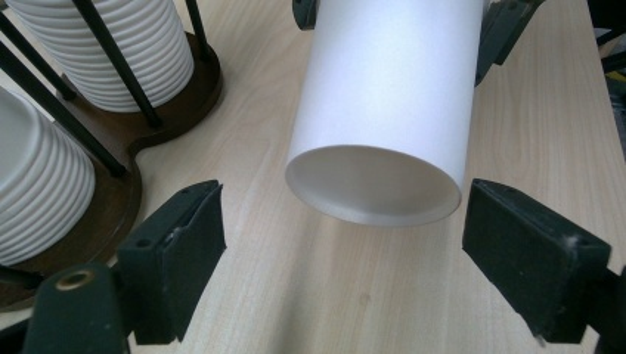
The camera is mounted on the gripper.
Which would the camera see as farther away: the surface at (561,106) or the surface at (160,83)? The surface at (561,106).
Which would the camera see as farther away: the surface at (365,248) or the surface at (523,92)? The surface at (523,92).
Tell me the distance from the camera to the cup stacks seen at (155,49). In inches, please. Approx. 7.1 in.
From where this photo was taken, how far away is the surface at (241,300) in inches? Approx. 6.4 in.
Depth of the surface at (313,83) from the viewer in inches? Approx. 3.8 in.
